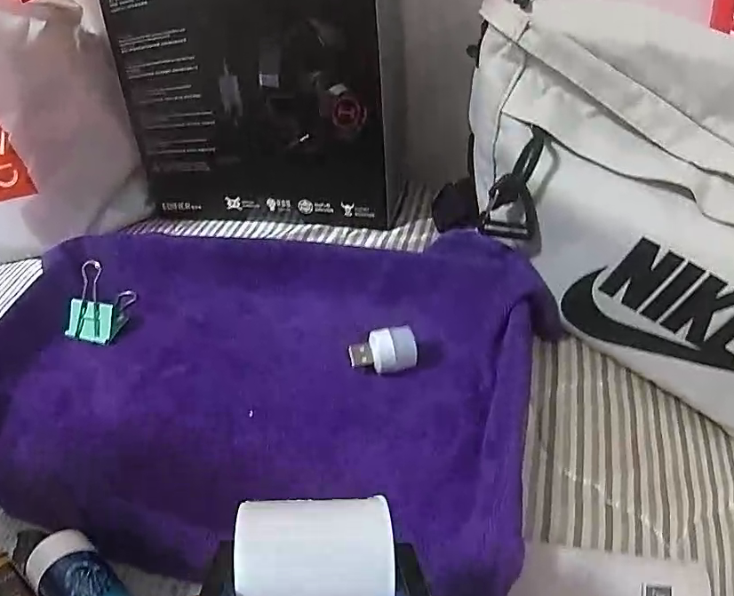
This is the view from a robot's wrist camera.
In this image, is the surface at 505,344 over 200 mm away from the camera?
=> yep
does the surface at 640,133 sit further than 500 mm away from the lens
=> nope
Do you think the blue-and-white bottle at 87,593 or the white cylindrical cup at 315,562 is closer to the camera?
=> the white cylindrical cup
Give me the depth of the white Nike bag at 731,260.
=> 222 mm
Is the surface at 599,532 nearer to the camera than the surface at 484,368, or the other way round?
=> the surface at 599,532
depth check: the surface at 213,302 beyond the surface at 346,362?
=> yep
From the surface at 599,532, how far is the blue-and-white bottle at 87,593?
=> 226 mm
